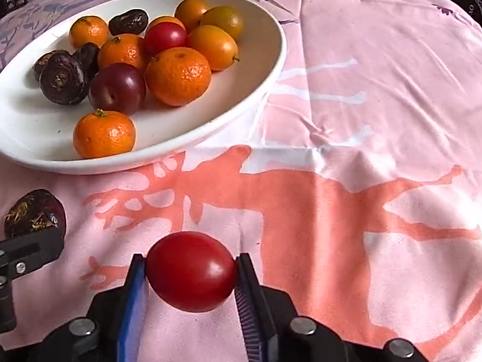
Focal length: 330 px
Question: If the image centre were the origin and the x-axis pointed left, would the white plate located at (31,130)'s x value be positive or negative?
Answer: positive

Question: If every pixel's x were replaced by width minus x, which side would the white plate located at (31,130) land on, right or left?
Answer: right

